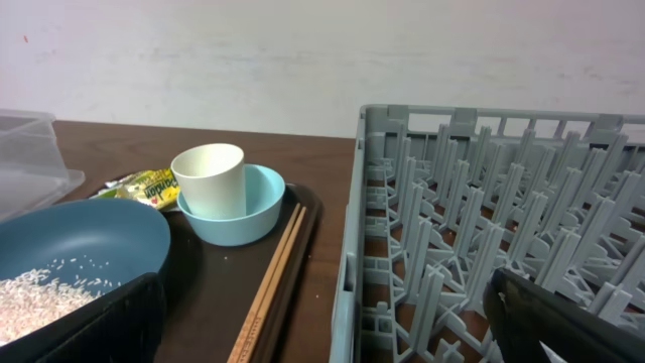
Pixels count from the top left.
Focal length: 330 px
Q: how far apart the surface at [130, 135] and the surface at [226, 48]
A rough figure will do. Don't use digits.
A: Twenty-five centimetres.
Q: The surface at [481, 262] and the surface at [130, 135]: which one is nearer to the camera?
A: The surface at [481, 262].
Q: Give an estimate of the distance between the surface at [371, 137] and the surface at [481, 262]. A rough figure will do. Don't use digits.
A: Twenty-seven centimetres.
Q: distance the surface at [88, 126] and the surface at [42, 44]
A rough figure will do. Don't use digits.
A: Seventeen centimetres.
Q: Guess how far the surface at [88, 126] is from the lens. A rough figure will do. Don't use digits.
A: Sixty-seven centimetres.
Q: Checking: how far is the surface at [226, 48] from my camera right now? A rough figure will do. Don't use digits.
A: Fifty-eight centimetres.
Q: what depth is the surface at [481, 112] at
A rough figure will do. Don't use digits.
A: Forty-six centimetres.
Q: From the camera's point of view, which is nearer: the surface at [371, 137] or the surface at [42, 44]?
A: The surface at [371, 137].
